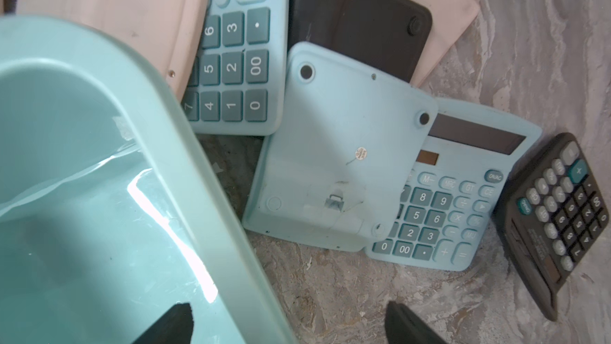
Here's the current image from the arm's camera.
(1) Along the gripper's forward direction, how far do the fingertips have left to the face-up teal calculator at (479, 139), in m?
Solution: Looks like 0.135m.
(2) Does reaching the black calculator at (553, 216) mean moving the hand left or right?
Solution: Should be right.
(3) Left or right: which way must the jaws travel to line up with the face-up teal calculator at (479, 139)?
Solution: Confirmed: right.
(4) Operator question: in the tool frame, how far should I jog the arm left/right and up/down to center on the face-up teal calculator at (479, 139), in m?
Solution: Move the gripper 0.162m to the right and 0.029m up.
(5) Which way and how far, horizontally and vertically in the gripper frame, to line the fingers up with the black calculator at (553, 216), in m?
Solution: The in-plane displacement from the gripper axis to the black calculator at (553, 216) amounts to 0.266m to the right and 0.047m down.
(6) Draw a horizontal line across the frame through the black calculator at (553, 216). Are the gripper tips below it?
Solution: Yes.
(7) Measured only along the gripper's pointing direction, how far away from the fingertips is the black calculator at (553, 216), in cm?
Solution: Approx. 13.7cm.
